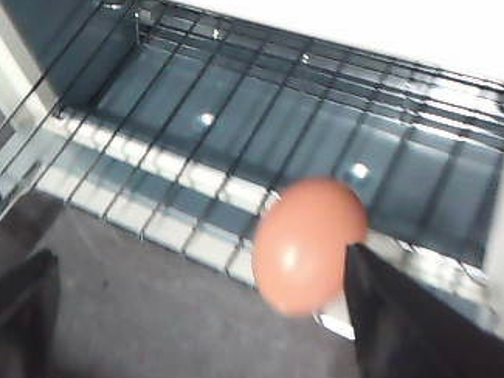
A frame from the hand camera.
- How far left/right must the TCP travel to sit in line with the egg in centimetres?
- Right 4.8 centimeters.
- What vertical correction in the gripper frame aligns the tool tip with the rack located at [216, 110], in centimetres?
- Down 9.5 centimeters.
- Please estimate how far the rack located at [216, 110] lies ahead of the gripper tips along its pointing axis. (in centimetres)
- 31.1 centimeters.
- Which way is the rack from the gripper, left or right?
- Right.
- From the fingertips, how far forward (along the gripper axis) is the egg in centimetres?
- 14.9 centimeters.
